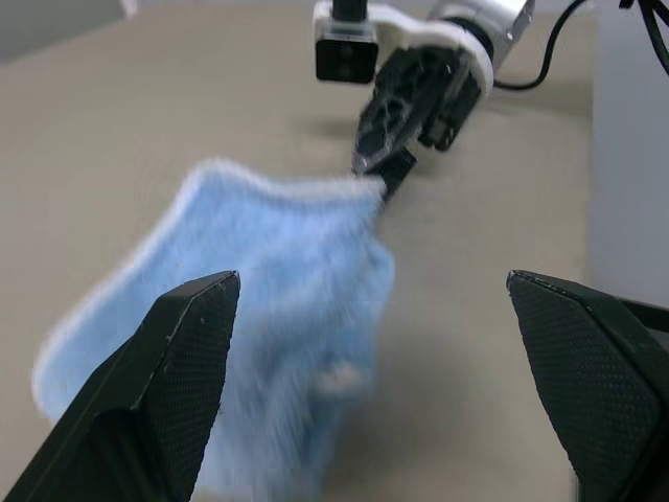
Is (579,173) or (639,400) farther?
(579,173)

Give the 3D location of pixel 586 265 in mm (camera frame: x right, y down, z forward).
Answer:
(147, 7, 238)

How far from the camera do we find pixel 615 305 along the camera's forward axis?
73 mm

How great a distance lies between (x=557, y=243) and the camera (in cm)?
25.1

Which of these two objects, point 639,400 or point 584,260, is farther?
point 584,260

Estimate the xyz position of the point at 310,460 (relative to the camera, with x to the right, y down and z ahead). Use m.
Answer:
(-0.009, 0.079, 0.156)

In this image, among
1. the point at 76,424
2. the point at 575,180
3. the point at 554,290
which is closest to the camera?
the point at 76,424

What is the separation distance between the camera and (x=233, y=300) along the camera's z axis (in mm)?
101

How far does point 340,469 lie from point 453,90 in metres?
0.21

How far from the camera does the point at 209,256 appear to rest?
22.3cm

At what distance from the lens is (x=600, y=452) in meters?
0.07

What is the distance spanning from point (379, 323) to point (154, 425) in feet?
0.51

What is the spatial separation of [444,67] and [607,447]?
0.682 ft

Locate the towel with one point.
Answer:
(281, 273)

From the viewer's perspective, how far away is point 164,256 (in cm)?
22.7

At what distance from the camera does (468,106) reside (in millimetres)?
251

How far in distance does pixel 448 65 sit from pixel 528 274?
0.563ft

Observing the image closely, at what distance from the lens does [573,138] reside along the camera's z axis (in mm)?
338
